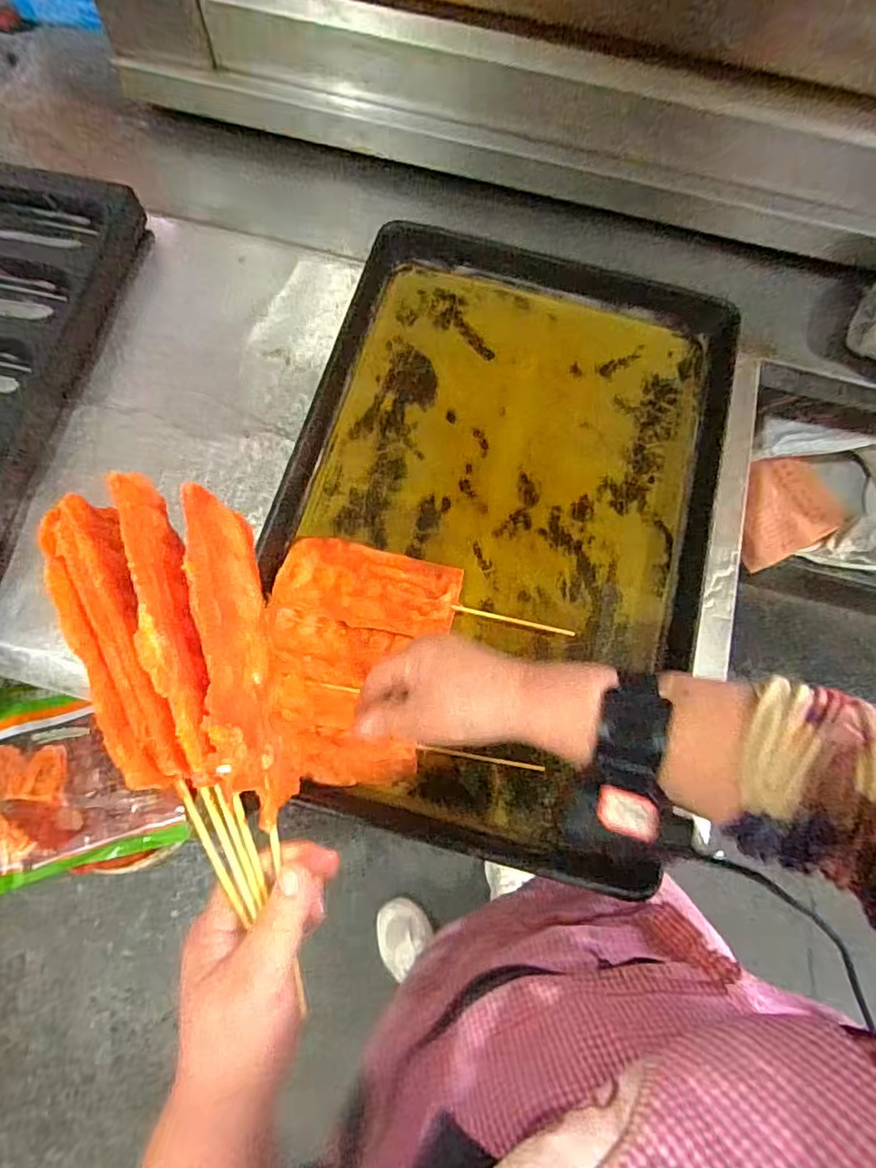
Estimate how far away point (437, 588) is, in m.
0.545
